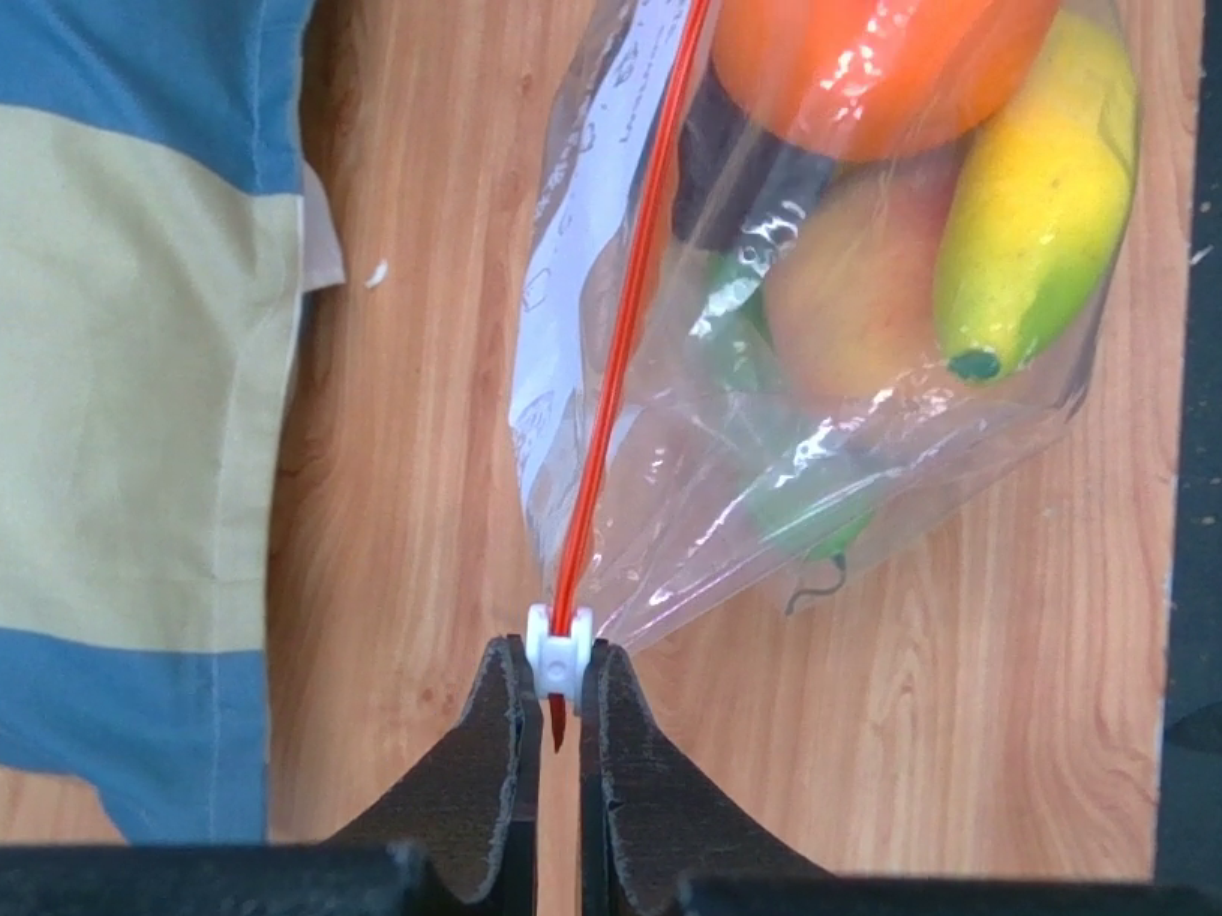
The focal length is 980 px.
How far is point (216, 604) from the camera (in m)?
0.394
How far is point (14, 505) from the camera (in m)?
0.365
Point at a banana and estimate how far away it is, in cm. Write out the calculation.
Position in the image: (1045, 185)
Endpoints: (959, 176), (1123, 231)
Apparent span = √((1123 − 959)² + (231 − 176)²) = 173 px
True span ≈ 3.6 cm
Depth = focal length × true span / apparent span = 980 × 3.6 / 173 = 20.4 cm
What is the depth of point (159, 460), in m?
0.386
